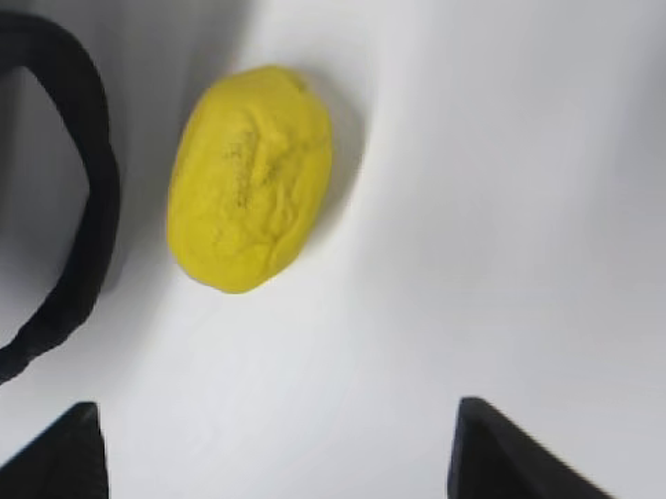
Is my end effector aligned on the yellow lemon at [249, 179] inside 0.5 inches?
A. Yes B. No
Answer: B.
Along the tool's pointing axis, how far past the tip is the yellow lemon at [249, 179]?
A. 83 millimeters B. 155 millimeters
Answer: A.
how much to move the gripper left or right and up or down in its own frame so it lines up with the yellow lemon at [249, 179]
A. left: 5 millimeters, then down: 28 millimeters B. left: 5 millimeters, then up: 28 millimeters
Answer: B.
